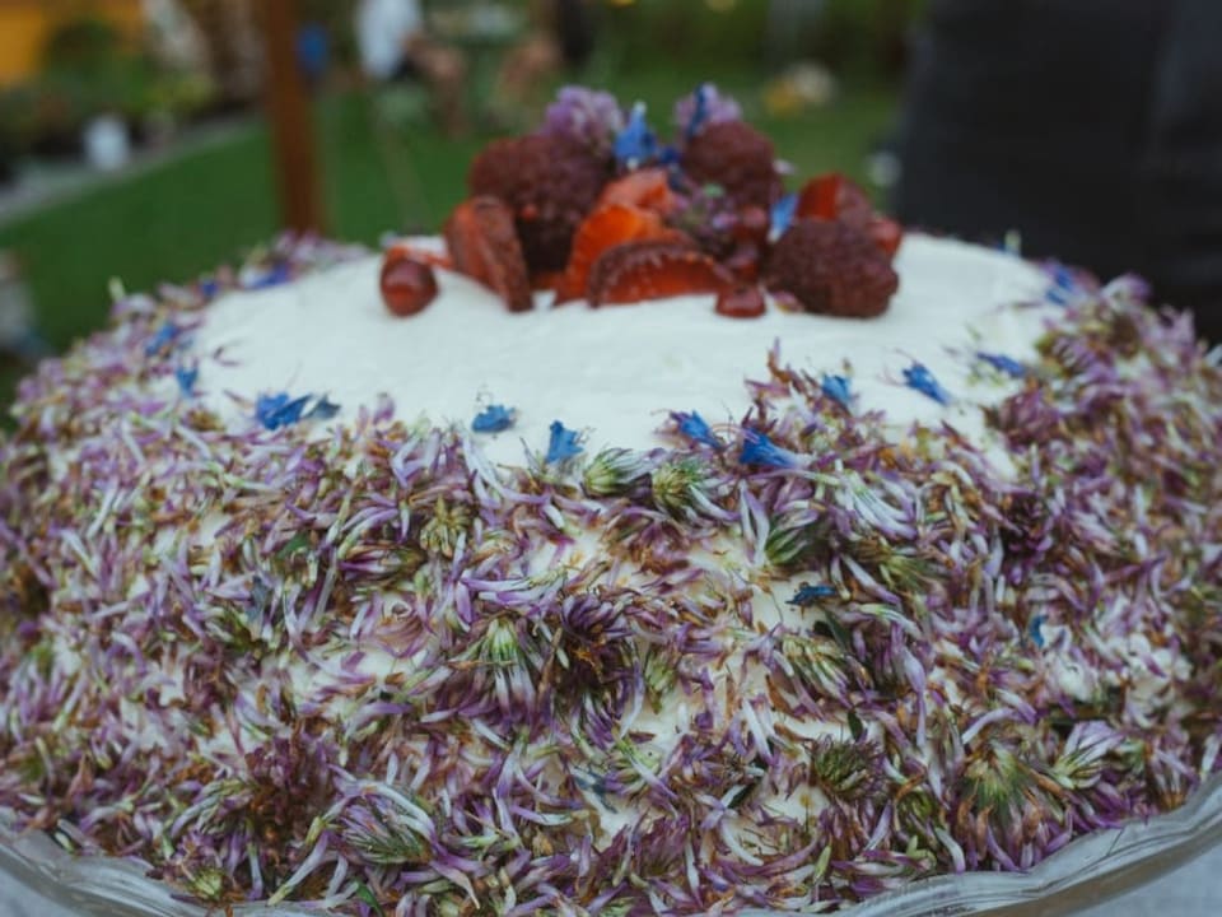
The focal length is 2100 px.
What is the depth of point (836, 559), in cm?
33.7
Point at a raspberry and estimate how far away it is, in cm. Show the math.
Location: (541, 190)
Edge pixels: (512, 138), (568, 259)
Size in the image = √((568 - 512)² + (259 - 138)²) = 133 px
Actual size ≈ 2.6 cm
Depth = focal length × actual size / size in the image = 2100 × 2.6 / 133 = 41.1 cm
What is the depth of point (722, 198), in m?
0.40
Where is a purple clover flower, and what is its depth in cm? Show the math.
Location: (584, 117)
Edge pixels: (547, 107), (623, 127)
Size in the image = √((623 - 547)² + (127 - 107)²) = 79 px
Actual size ≈ 1.5 cm
Depth = focal length × actual size / size in the image = 2100 × 1.5 / 79 = 39.9 cm
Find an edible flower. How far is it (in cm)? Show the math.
Location: (292, 409)
Edge pixels: (255, 412), (339, 408)
Size in the image = √((339 - 255)² + (412 - 408)²) = 84 px
Actual size ≈ 1.4 cm
Depth = focal length × actual size / size in the image = 2100 × 1.4 / 84 = 35.0 cm
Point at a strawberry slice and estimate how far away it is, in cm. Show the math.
Location: (654, 273)
Edge pixels: (589, 277), (732, 274)
Size in the image = √((732 - 589)² + (277 - 274)²) = 143 px
Actual size ≈ 2.6 cm
Depth = focal length × actual size / size in the image = 2100 × 2.6 / 143 = 38.2 cm
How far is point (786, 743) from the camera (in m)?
0.33
